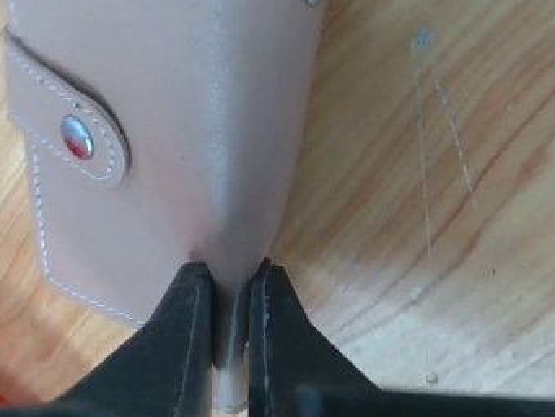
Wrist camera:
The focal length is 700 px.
the spot at (12, 96) range from camera - 6.1 inches
est. distance the spot at (192, 0) to the spot at (12, 96) - 2.5 inches
camera depth of the spot at (430, 189) - 5.4 inches
the spot at (528, 411) z distance from camera - 1.4 inches
the spot at (192, 0) camera distance - 4.4 inches
the spot at (516, 289) distance from viewpoint - 5.4 inches
